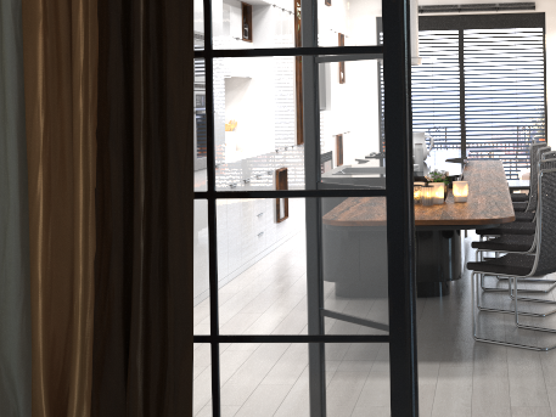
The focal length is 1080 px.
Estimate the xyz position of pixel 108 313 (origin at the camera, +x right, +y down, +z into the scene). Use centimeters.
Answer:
(-56, 34, 375)

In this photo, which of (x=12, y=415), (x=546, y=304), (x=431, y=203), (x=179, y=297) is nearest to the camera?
(x=179, y=297)

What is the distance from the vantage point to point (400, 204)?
3842 millimetres

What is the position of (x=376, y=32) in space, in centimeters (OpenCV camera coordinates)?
(35, -63, 381)

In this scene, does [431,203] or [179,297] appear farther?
[431,203]

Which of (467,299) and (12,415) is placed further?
(467,299)

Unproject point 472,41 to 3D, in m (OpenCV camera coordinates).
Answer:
(2.96, -2.53, 16.14)

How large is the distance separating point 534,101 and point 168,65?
13228 millimetres

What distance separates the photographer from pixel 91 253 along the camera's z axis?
3.76 metres

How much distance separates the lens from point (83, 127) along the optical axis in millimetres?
3685

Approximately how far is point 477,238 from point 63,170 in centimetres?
761

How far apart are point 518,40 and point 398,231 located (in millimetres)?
12857

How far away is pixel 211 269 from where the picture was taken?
13.1 ft

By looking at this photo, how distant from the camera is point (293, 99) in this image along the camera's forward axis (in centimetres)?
389

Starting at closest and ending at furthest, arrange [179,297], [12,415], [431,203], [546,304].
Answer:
[179,297]
[12,415]
[431,203]
[546,304]

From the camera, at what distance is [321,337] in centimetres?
395

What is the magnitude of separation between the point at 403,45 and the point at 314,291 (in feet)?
3.09

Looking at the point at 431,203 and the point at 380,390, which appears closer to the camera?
the point at 380,390

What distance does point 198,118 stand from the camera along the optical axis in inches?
156

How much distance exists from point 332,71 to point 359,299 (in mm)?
827

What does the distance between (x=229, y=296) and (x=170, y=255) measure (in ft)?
1.52

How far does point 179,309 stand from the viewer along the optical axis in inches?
142

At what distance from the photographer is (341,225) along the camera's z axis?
390cm
